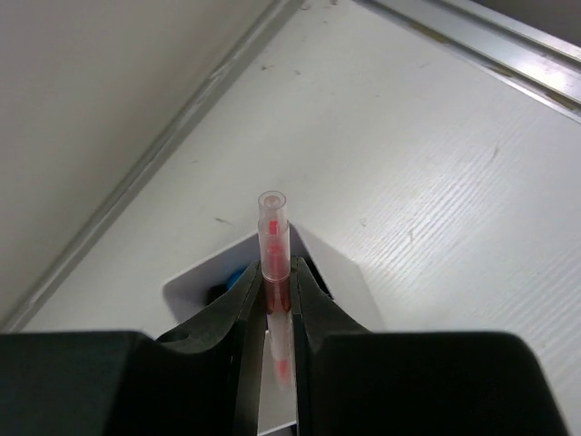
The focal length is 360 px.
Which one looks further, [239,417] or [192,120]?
[192,120]

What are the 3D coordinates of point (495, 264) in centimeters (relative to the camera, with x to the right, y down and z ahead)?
(15.1, 3.3, 26.4)

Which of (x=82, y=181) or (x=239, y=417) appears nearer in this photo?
(x=239, y=417)

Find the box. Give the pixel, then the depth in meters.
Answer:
[195,284], 0.224 meters

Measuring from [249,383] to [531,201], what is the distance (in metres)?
0.263

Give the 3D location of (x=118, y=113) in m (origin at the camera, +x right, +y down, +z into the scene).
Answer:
(-0.198, -0.121, 0.405)

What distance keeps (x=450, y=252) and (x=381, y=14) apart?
0.249m

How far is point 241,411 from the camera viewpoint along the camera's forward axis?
78 millimetres

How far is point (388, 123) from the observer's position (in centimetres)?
32.5

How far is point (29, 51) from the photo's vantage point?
30.8 cm

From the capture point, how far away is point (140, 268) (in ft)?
1.323

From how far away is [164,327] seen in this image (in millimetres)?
370

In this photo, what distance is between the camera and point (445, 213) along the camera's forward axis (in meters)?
0.287

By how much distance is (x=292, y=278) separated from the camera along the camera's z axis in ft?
0.395

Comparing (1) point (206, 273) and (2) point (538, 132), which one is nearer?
(1) point (206, 273)

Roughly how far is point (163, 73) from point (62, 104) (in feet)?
0.364

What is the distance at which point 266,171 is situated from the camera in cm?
36.5

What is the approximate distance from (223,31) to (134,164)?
0.653 ft
